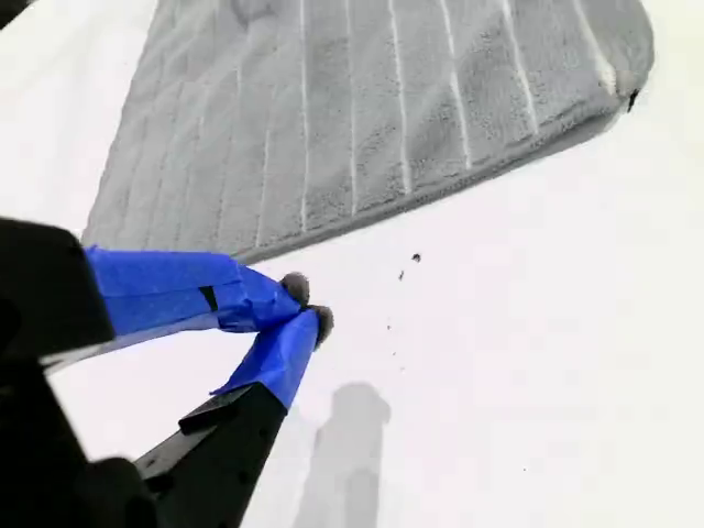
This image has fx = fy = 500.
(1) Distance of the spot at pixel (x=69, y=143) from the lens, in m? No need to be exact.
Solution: 0.38
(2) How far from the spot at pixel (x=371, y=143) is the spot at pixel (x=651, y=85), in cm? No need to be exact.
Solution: 11
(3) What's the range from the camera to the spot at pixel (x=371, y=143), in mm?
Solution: 220
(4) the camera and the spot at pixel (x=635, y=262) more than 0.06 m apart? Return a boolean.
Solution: true
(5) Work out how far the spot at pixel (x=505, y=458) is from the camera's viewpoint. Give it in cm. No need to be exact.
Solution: 15
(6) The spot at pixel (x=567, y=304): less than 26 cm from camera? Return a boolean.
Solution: true
